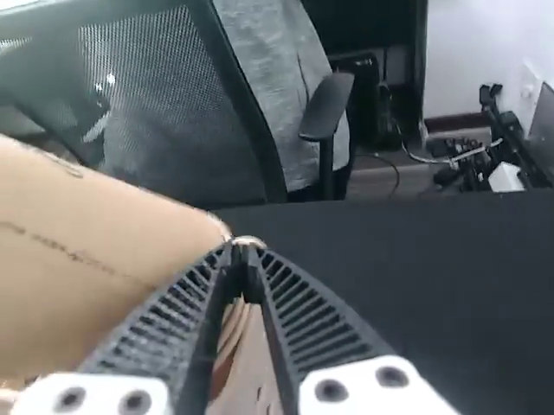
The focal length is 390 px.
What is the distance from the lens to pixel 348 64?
131.8 cm

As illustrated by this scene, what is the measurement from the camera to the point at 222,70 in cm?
51.2

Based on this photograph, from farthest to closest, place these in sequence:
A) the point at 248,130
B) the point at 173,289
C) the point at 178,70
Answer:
1. the point at 248,130
2. the point at 178,70
3. the point at 173,289

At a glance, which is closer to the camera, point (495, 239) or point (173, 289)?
point (173, 289)

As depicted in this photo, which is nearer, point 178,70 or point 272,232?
point 272,232

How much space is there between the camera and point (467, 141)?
4.147ft

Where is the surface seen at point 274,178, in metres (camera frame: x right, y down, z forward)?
(0.004, -0.042, 0.666)

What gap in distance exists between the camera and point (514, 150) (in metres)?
1.06

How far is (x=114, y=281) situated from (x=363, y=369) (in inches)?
3.47

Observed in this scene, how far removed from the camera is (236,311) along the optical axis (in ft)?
0.46

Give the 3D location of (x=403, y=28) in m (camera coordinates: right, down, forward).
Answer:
(0.413, -0.550, 1.238)

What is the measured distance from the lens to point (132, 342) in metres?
0.09

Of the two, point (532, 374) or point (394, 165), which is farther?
point (394, 165)

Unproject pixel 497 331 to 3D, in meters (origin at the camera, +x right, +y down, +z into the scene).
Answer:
(0.153, 0.087, 0.268)

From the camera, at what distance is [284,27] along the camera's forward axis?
724mm

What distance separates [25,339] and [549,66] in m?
1.16

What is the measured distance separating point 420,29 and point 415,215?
41.93 inches

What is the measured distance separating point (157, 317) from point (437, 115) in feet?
4.74

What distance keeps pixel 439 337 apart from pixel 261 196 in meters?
0.46

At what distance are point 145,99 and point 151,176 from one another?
0.17m

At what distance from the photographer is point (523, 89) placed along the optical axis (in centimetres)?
108.1

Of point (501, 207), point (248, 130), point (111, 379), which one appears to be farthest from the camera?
point (248, 130)

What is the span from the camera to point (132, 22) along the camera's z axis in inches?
18.58
